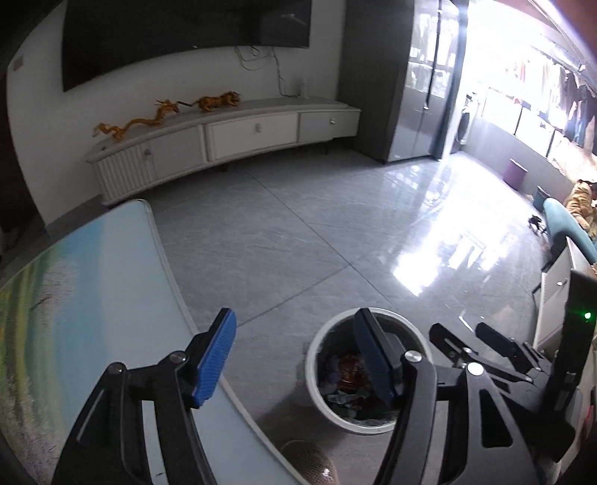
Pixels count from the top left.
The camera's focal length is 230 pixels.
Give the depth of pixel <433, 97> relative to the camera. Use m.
1.356 m
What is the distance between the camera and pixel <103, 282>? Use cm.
20.8 cm
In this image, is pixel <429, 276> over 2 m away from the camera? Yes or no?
no
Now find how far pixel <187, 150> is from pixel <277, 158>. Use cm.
69.0 cm
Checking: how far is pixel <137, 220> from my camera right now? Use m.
0.286 m
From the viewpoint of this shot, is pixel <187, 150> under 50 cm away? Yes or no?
no
